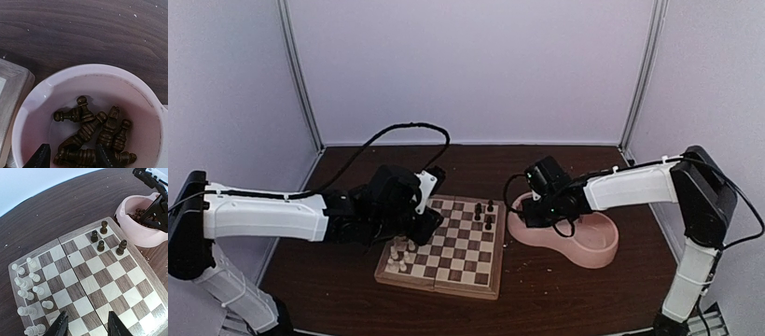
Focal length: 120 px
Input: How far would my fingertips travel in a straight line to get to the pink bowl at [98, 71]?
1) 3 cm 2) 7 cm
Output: 2)
